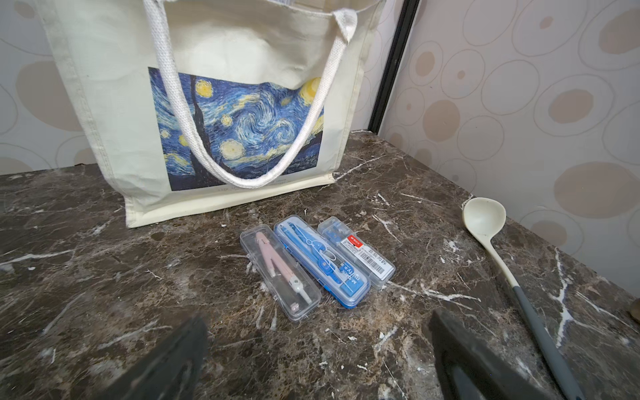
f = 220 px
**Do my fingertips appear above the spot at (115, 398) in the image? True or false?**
true

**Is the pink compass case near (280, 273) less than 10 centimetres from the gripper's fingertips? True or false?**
false

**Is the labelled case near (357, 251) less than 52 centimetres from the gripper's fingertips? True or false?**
true

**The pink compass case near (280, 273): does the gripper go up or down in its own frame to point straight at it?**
down

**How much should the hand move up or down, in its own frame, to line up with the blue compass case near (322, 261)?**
down by 12.1 centimetres

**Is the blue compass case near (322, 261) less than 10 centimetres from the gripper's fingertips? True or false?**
false

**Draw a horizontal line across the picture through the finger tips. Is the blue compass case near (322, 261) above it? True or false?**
true

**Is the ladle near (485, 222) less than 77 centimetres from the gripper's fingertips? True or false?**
true

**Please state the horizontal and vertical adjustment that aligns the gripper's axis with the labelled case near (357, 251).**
right by 5.8 centimetres, down by 12.1 centimetres

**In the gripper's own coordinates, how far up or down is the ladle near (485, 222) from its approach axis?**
down by 13.5 centimetres

